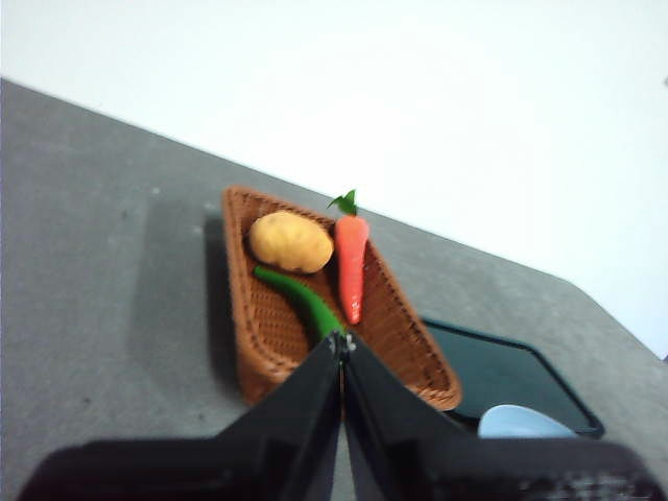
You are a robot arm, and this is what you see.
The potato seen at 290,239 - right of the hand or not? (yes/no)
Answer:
no
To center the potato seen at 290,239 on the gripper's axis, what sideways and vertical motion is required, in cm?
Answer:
The alignment correction needed for the potato seen at 290,239 in the gripper's frame is 5.3 cm left and 9.0 cm down.
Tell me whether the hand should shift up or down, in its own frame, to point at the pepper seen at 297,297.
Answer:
In the end effector's frame, the vertical direction toward the pepper seen at 297,297 is down.
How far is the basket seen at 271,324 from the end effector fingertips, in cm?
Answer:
The fingertips are 31.1 cm from the basket seen at 271,324.
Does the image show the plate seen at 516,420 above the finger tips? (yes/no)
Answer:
No.
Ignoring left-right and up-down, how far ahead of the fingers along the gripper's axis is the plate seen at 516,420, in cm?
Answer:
The plate seen at 516,420: 28.1 cm.
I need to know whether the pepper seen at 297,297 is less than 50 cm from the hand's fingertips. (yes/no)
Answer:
yes
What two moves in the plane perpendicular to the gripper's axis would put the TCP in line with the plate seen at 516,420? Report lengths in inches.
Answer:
The alignment correction needed for the plate seen at 516,420 in gripper coordinates is 7.0 in right and 10.3 in down.
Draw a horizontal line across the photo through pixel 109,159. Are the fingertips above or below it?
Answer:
The fingertips appear below pixel 109,159 in the photo.
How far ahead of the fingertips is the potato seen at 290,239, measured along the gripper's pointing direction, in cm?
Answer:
Something like 35.4 cm.
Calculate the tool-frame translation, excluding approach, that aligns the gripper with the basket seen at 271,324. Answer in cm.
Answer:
In the tool frame, pointing the fingers straight at the basket seen at 271,324 calls for a shift of 6.4 cm left and 14.3 cm down.
